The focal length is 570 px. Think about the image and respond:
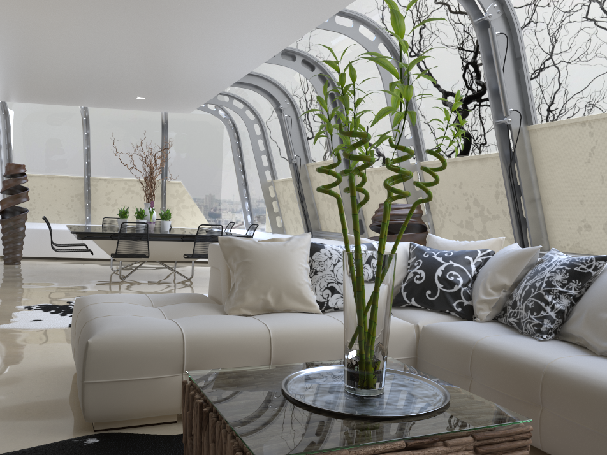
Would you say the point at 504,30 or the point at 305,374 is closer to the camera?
the point at 305,374

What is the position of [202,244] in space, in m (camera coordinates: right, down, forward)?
(-1.38, 0.23, 7.69)

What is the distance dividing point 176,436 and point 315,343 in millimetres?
858

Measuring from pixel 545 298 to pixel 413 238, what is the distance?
7.98 feet

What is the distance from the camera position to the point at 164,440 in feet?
8.54

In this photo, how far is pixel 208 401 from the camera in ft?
6.56

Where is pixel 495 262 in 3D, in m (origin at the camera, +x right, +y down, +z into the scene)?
(1.16, 0.21, 3.43)

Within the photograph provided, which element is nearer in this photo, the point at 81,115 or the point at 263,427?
the point at 263,427

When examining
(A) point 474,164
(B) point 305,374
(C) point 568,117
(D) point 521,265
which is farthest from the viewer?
(A) point 474,164

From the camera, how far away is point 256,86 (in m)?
8.82

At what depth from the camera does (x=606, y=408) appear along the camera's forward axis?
7.26 feet

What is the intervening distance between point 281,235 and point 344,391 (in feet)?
26.8

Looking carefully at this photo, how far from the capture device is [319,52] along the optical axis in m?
7.24

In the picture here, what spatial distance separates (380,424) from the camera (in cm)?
177

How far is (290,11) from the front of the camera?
5.06 meters

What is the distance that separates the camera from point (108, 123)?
11.4 m

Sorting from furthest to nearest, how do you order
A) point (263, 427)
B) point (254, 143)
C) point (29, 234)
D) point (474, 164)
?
1. point (29, 234)
2. point (254, 143)
3. point (474, 164)
4. point (263, 427)

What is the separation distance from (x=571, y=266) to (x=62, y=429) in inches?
105

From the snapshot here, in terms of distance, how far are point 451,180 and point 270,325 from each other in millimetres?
3555

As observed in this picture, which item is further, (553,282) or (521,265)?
(521,265)

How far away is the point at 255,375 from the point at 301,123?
7.11 meters

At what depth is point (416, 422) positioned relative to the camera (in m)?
1.80

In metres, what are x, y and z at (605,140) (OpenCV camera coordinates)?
(2.26, -0.65, 4.25)
